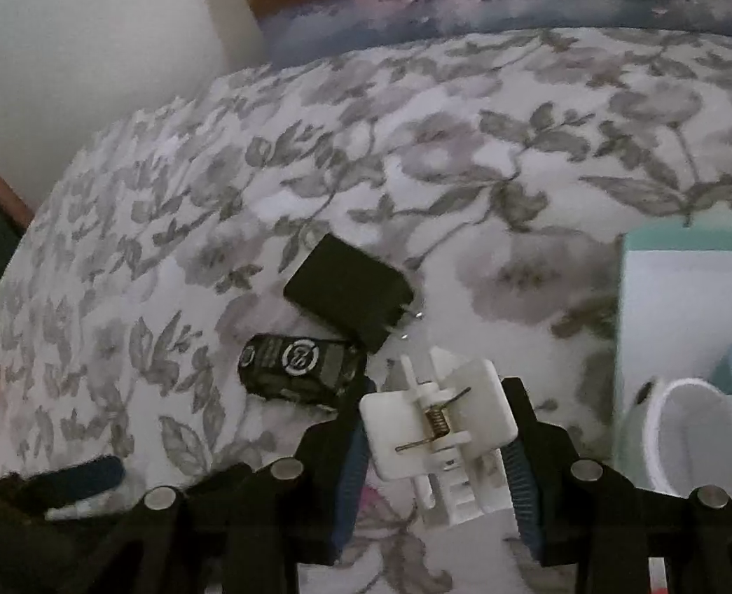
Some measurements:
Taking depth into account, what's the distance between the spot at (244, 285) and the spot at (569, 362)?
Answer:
19.8 cm.
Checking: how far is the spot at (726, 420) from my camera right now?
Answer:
10.5 cm.
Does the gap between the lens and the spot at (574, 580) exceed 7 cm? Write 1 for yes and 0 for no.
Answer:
1
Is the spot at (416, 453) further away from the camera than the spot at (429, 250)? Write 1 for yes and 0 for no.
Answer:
0
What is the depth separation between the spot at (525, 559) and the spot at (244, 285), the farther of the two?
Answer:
13.3 cm.
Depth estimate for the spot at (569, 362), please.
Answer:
17.0 cm.
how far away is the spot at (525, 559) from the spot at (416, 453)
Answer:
8.9 cm.
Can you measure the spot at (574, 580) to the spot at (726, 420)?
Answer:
8.4 cm.
